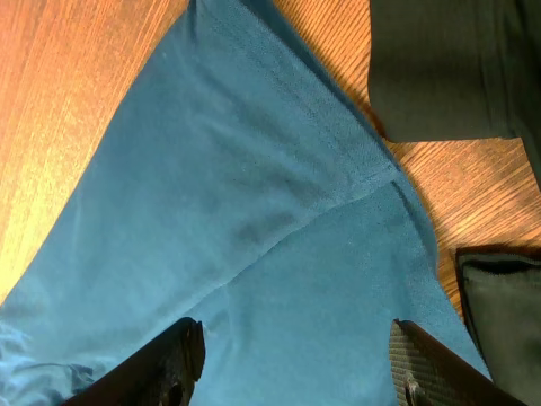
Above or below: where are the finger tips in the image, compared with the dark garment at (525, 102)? In the image, the finger tips are below the dark garment at (525, 102).
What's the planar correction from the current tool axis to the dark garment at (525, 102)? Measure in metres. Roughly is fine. Shift 0.10m right and 0.04m up.
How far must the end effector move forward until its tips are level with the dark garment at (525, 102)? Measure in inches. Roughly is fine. Something like 4in.
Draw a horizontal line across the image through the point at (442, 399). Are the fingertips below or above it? In the image, the fingertips are above the point at (442, 399).
